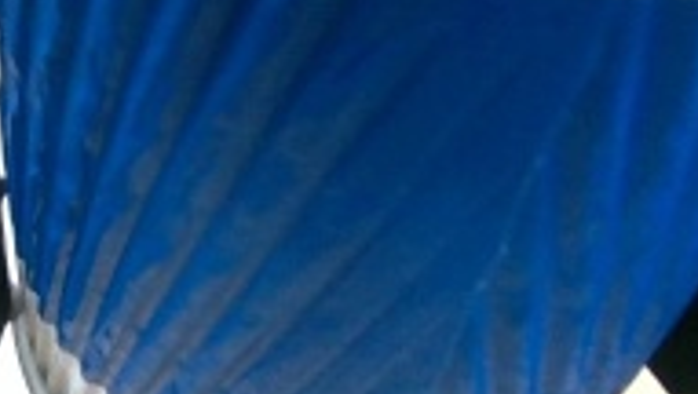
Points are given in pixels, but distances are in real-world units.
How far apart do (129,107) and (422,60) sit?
0.067 feet

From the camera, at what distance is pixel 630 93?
0.168 feet

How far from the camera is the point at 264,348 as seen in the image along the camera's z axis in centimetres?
6.5

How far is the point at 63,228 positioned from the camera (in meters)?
0.07

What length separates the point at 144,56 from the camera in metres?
0.05

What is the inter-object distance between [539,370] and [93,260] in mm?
39

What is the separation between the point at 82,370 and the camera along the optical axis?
79mm

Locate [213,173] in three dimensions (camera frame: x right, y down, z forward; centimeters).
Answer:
(-1.0, -0.2, 5.5)

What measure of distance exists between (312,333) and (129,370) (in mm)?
20

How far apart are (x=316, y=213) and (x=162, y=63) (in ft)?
0.05

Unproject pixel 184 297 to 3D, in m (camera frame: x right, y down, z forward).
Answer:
(-0.013, 0.008, 0.064)

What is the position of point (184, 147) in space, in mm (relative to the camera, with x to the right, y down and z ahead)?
(-12, -3, 54)

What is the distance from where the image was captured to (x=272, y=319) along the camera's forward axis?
63 millimetres

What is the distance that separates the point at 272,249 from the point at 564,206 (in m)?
0.02

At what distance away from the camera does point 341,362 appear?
6.5 cm

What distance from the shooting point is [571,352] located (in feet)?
0.23

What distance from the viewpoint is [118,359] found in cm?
7.2
